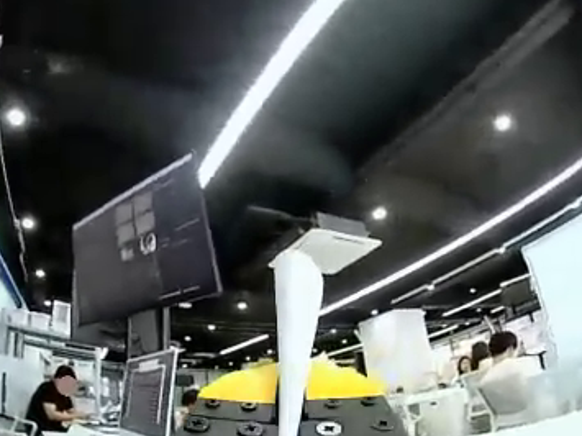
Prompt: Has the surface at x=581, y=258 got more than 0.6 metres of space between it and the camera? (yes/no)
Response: Yes.

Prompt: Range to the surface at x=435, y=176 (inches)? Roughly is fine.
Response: Approximately 130 inches.

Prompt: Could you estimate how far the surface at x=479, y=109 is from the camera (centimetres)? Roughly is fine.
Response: Approximately 261 centimetres.

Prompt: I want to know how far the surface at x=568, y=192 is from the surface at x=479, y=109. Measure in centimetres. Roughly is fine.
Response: Approximately 270 centimetres.

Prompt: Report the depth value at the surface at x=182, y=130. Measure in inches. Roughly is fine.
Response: Approximately 101 inches.

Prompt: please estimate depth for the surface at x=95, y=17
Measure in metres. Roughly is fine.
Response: Approximately 1.71 metres.

